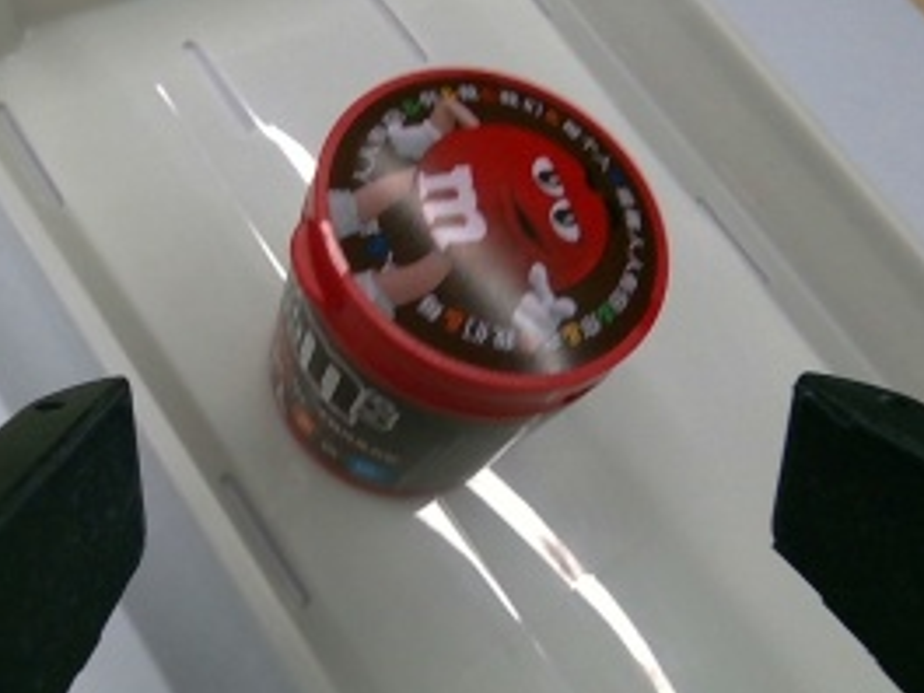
- Could you tell me the width of the cartoon lid at (x=488, y=201)?
a. 61 mm b. 29 mm
- a. 61 mm
- What is the true 3D distance from the tray at (x=544, y=624) to the round red candy tin at (x=477, y=292)?
a. 66 mm b. 100 mm
- b. 100 mm
- 20 mm wide hole, the round red candy tin at (x=477, y=292) pass or not
a. Yes b. No
- b. No
- I'd like the real length of the round red candy tin at (x=477, y=292), please.
a. 87 mm b. 162 mm
- a. 87 mm
